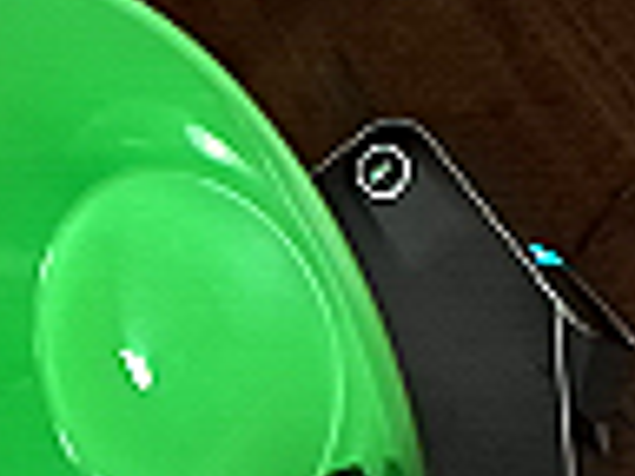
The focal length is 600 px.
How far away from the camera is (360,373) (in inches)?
4.38

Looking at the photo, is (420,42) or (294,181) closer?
(294,181)

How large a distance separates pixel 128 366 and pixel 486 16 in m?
0.789

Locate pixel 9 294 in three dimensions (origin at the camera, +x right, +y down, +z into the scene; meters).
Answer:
(-0.099, 0.018, 0.186)

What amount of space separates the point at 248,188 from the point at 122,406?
0.265 ft

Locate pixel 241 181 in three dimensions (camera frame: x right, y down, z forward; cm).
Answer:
(-2.0, -1.5, 15.7)

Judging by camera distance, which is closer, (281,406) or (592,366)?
(281,406)

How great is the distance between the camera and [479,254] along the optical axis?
1.776 feet

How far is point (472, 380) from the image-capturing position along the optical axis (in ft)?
1.745

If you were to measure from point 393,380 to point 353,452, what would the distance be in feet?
0.147

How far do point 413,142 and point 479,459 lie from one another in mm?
293

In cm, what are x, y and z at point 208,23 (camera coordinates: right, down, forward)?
(-19.3, -37.9, 103.6)

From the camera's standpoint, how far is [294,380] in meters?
0.161

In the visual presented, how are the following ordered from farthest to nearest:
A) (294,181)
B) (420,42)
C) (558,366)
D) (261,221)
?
(420,42) > (558,366) > (261,221) > (294,181)

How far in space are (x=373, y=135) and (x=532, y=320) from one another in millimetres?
232

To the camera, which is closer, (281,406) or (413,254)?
(281,406)

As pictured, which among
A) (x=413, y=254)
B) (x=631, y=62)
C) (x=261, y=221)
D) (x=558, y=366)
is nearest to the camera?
(x=261, y=221)

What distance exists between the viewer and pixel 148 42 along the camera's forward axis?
12.5cm

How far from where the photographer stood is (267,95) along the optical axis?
3.241ft

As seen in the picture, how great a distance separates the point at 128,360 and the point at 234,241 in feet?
0.171

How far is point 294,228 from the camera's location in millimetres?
156

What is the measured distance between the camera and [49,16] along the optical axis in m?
0.134

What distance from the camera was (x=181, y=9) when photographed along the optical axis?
3.494ft
